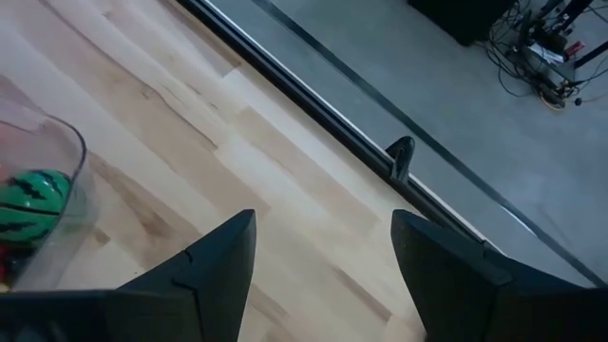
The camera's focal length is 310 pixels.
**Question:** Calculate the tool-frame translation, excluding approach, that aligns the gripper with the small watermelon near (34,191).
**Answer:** left: 21.4 centimetres, then down: 4.2 centimetres

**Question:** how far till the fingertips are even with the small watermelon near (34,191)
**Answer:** 11.5 centimetres

